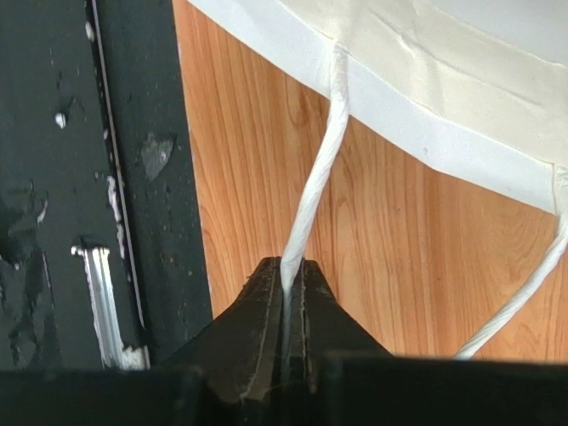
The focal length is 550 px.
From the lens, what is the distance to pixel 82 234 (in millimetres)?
271

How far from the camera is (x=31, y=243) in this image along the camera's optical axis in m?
0.266

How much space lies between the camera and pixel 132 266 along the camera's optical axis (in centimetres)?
28.1

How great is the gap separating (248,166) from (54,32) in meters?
0.111

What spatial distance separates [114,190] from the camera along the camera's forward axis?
0.272 meters

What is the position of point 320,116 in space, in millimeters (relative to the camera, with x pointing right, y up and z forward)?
(19, 50, 282)

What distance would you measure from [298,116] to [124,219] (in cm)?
10.2

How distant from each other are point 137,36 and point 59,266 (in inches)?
4.68

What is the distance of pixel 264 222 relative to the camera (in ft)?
0.940

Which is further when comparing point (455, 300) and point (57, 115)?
point (455, 300)

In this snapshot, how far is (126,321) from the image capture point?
28.3 centimetres

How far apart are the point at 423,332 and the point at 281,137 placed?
136 mm

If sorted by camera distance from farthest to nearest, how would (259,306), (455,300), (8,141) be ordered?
(455,300)
(8,141)
(259,306)

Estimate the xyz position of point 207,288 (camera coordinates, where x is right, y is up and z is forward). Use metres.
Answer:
(-0.040, -0.040, 0.290)

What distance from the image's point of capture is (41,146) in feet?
0.857

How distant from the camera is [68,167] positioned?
265 millimetres

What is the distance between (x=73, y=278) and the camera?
273mm

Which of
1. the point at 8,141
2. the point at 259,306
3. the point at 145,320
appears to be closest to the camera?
the point at 259,306

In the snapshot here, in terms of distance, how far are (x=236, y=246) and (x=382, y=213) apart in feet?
0.261

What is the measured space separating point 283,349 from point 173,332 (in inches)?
8.56

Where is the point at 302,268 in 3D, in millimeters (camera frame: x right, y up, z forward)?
(4, -13, 134)

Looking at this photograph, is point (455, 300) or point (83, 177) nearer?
point (83, 177)

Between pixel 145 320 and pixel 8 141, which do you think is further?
pixel 145 320
